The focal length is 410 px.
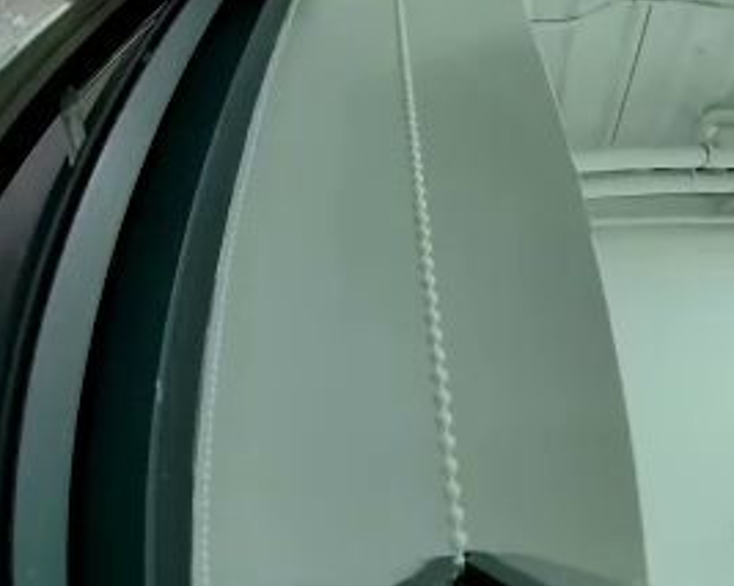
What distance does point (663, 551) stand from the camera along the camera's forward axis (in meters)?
1.153

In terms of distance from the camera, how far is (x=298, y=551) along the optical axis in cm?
17.7

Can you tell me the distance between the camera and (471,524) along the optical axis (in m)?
0.160

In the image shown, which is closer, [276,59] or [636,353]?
[276,59]

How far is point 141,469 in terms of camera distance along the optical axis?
0.589ft

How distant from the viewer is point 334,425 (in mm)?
201

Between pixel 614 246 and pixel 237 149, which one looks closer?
pixel 237 149

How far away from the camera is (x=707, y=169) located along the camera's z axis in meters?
1.408

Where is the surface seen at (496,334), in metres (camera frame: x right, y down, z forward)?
(0.064, 0.020, 0.197)

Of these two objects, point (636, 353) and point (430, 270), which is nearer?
point (430, 270)

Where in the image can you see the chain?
(427, 265)

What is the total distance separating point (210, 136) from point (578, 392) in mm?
271

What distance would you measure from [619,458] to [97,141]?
0.331 meters

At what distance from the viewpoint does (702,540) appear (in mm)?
1117

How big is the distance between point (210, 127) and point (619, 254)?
1.968 meters

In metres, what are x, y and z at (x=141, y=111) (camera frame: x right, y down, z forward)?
(-0.146, -0.118, 0.254)

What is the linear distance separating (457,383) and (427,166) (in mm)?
140

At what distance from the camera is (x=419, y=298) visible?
218 mm
